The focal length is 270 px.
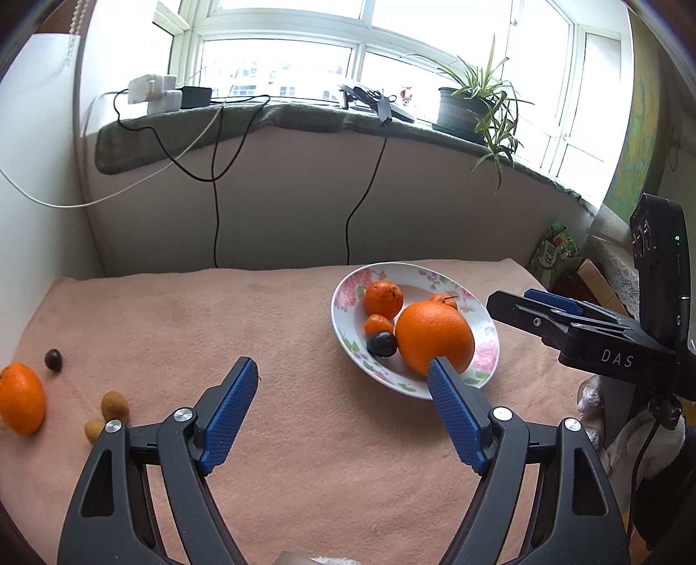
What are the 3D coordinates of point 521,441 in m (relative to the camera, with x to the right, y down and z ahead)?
(0.051, 0.043, 0.054)

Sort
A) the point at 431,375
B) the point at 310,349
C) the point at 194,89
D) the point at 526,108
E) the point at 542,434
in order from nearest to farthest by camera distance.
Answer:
1. the point at 542,434
2. the point at 431,375
3. the point at 310,349
4. the point at 194,89
5. the point at 526,108

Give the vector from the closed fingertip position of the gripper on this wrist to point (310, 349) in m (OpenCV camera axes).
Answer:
(-0.030, 0.021, 0.113)

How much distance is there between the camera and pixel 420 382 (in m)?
0.215

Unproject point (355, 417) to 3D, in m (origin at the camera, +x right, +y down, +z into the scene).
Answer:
(0.010, 0.104, 0.198)

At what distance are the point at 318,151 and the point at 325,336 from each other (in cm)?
28.7

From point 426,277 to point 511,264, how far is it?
0.275 m

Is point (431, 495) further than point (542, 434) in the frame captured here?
Yes

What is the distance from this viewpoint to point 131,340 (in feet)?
0.669

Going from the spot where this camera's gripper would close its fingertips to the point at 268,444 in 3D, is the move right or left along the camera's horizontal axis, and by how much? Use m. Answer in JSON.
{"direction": "left", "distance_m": 0.055}

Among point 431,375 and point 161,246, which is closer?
point 431,375

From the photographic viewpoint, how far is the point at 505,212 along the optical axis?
580 millimetres

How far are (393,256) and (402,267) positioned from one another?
243 millimetres

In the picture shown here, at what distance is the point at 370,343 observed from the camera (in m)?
0.230

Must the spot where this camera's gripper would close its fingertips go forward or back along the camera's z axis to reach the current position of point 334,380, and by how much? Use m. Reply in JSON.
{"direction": "forward", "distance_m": 0.093}

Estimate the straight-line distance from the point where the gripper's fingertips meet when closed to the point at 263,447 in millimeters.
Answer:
106

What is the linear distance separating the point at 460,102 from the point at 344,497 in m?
0.668

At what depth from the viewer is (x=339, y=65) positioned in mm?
865

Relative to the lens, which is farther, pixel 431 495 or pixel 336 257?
pixel 336 257

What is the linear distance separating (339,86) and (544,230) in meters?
0.784

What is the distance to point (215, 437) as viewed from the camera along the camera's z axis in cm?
6.6

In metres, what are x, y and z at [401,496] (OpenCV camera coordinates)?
(0.042, 0.148, 0.146)

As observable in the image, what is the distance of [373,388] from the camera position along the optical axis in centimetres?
22.2

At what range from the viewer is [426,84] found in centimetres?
96.4

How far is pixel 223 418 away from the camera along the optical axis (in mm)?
74

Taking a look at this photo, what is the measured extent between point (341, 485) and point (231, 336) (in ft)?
0.544

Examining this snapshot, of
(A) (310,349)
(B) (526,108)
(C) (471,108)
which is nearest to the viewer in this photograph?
(A) (310,349)
